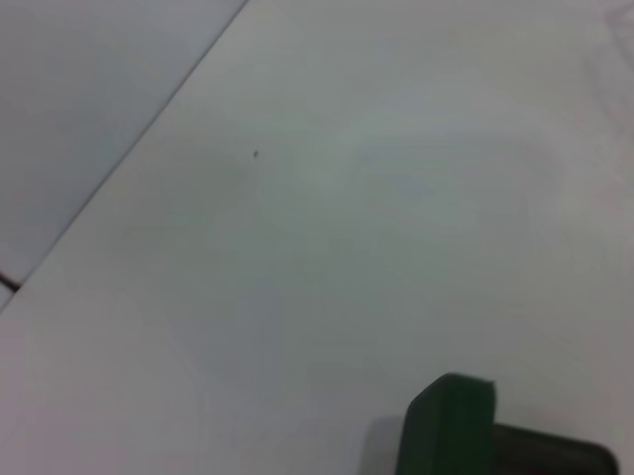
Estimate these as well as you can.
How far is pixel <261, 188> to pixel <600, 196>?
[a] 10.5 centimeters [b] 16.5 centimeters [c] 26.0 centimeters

b

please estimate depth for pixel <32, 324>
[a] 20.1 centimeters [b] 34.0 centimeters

b

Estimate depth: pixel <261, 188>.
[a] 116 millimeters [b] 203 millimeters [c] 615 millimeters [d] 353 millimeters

d

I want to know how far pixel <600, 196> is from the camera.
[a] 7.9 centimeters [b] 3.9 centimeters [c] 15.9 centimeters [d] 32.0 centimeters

d

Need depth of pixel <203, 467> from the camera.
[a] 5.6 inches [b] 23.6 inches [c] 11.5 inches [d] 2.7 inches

c

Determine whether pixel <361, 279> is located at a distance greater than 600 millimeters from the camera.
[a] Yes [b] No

b

